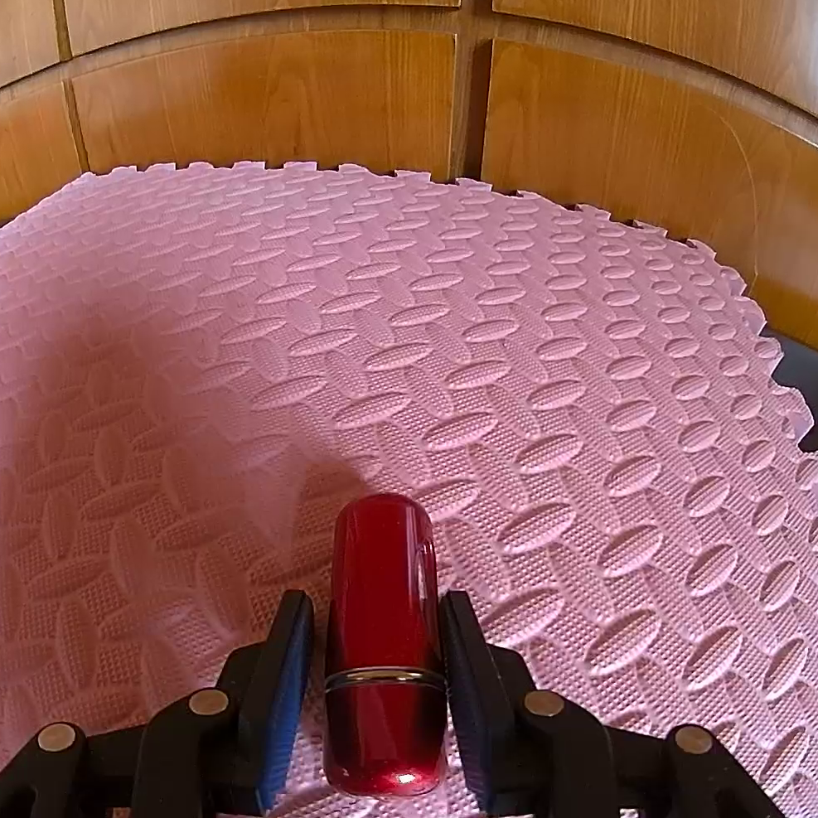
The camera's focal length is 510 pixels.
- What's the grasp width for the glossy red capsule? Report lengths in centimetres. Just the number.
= 2.4
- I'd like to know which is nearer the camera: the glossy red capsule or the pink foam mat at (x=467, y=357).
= glossy red capsule
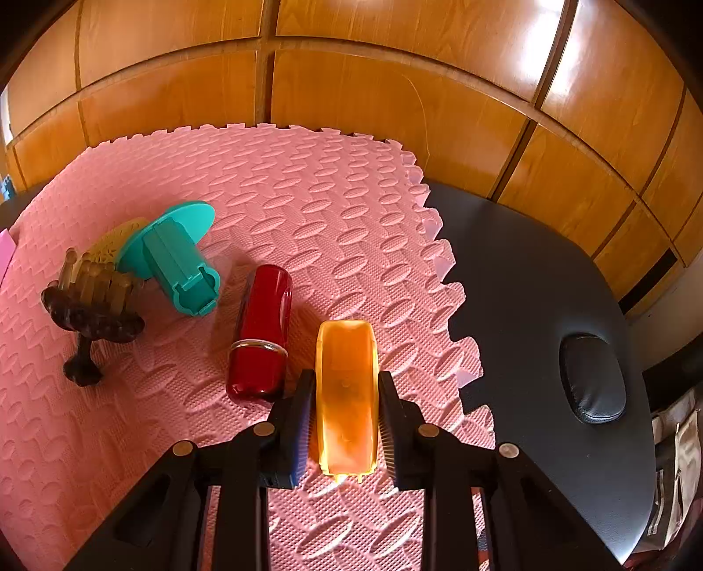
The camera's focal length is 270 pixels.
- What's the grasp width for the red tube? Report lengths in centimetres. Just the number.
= 2.4
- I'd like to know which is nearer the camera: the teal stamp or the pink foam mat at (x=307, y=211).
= teal stamp
